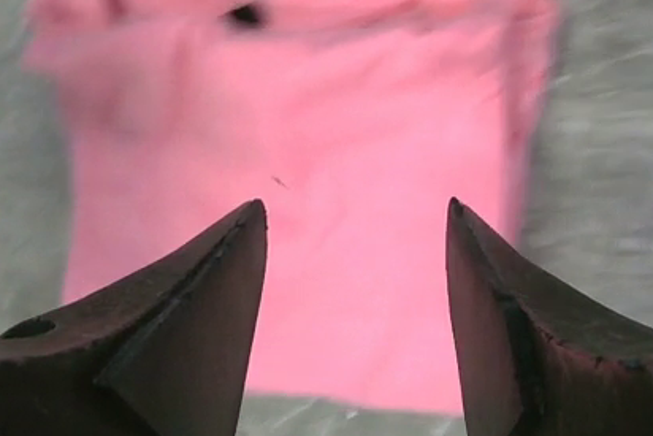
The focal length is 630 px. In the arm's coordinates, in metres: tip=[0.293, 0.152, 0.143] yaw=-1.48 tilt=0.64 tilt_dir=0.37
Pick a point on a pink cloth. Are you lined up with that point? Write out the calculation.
Pink cloth: pixel (382, 94)
Where the gripper would land, going straight down: (426, 107)
Offset right in the image ≈ -0.019 m
Offset up in the image ≈ 0.006 m
Image right, in the arm's axes = (cos(yaw), sin(yaw)) = (cos(-1.48), sin(-1.48)) = (0.091, -0.996)
Image up, in the arm's axes = (-sin(yaw), cos(yaw)) = (0.996, 0.091)
Move = offset right × image right + offset up × image up = -0.019 × (0.091, -0.996) + 0.006 × (0.996, 0.091) = (0.004, 0.019) m
New position = tip + move = (0.293, 0.152) + (0.004, 0.019) = (0.297, 0.171) m
Length of the move = √(0.004² + 0.019²) = 0.019 m
Lined up (within 0.02 m)? 0.019 < 0.02, so yes
